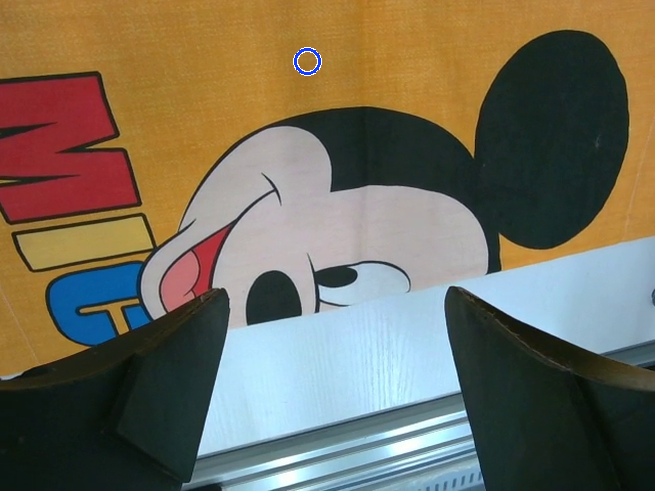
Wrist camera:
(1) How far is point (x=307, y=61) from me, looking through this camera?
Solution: 22.9 centimetres
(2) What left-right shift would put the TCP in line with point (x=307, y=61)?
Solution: left: 1.7 centimetres
